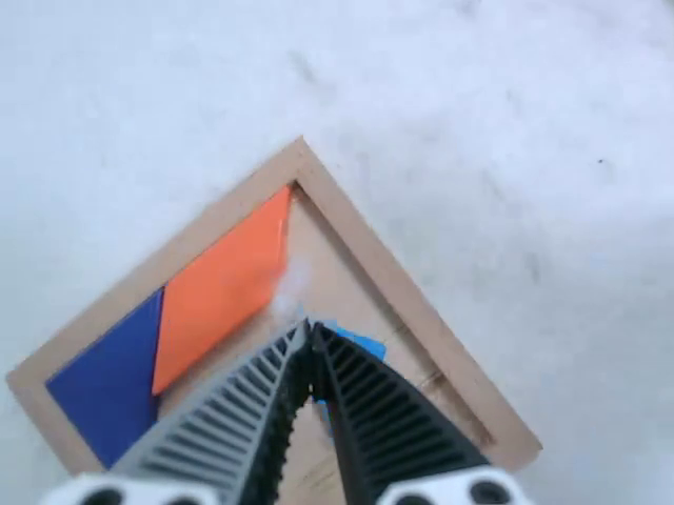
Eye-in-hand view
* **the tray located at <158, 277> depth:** 14.6 cm
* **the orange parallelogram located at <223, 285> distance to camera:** 14.4 cm
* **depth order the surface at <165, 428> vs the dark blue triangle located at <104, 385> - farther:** The dark blue triangle located at <104, 385>
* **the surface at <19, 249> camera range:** 15.1 cm
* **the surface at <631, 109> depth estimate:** 14.2 cm
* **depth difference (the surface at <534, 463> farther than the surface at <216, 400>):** 5.0 cm
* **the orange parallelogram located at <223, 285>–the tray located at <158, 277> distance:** 2.1 cm
